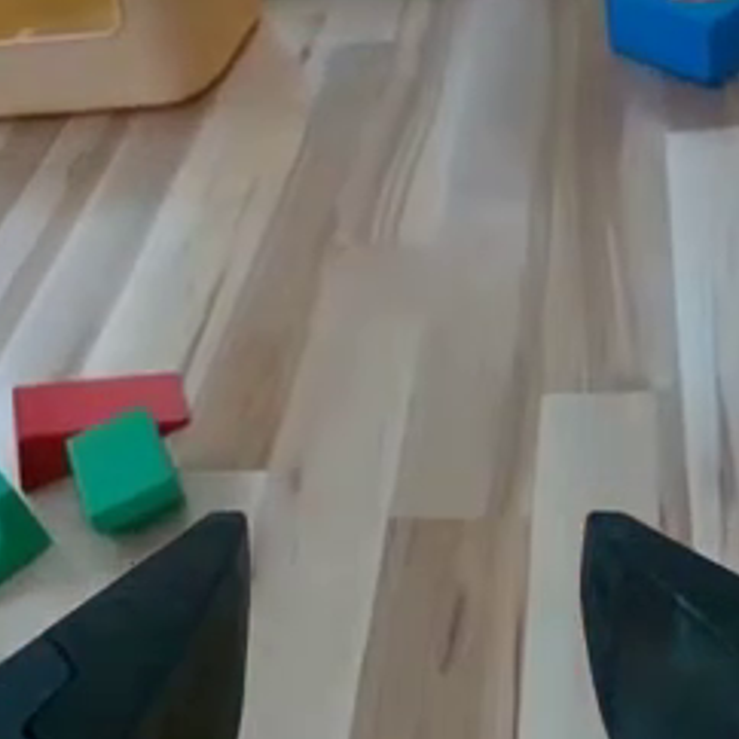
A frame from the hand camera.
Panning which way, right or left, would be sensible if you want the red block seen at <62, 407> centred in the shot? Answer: left
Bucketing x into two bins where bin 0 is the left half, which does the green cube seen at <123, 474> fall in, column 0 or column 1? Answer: column 0
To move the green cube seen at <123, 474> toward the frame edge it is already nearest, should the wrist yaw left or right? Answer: right
